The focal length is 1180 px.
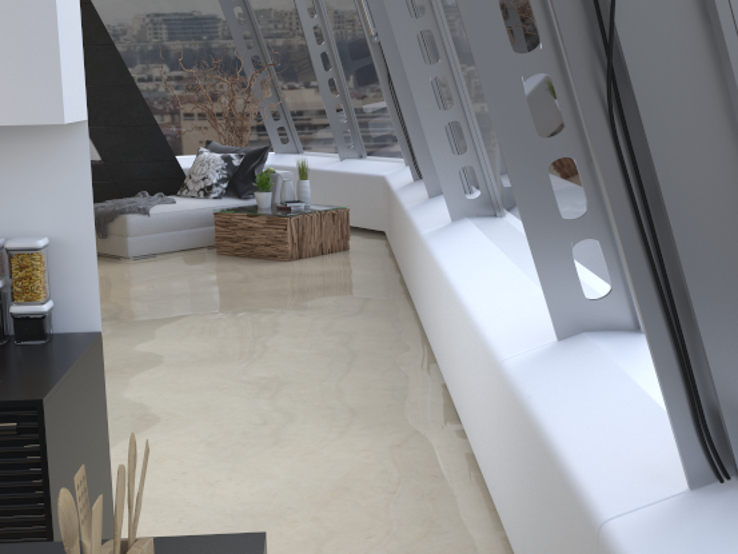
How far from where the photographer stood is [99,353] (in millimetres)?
3732

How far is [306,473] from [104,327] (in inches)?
137

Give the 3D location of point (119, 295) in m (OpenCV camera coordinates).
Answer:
(-1.94, 0.15, 9.25)

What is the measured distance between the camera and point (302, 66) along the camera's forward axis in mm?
13625

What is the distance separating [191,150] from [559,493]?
38.0 ft

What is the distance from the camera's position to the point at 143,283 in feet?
32.1

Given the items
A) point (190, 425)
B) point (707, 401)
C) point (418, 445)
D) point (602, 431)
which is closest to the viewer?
point (707, 401)

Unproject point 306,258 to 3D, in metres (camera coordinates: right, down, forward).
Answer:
(-0.58, -0.17, 10.91)

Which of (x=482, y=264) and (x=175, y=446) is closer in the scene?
(x=175, y=446)

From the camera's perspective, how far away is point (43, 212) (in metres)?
3.72

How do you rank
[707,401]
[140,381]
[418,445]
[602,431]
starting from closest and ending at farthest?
1. [707,401]
2. [602,431]
3. [418,445]
4. [140,381]

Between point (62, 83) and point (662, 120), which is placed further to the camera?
point (62, 83)

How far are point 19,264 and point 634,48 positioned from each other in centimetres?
203

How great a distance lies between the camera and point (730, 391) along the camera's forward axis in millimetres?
2511

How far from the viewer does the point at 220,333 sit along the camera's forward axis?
7.78m

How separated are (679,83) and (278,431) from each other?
3523 millimetres

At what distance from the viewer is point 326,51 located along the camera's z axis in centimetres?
1293

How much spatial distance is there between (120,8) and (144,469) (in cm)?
1269

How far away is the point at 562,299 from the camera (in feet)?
13.5

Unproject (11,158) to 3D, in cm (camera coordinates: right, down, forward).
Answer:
(-110, -37, 369)

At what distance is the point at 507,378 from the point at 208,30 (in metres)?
10.8

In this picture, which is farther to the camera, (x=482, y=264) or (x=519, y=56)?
(x=482, y=264)

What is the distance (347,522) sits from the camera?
441 cm
